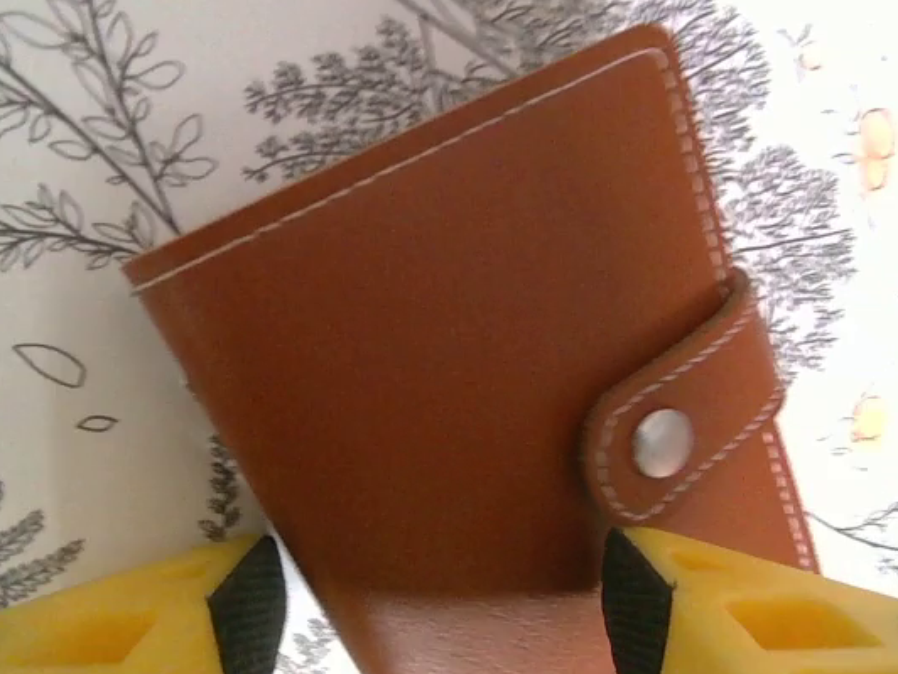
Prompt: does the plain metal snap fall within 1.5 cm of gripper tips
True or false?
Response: False

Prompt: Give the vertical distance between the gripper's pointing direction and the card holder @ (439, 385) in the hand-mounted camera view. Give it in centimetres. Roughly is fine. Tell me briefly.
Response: Roughly 3 cm up.

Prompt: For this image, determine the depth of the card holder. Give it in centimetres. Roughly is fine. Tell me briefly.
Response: Estimated at 8 cm.

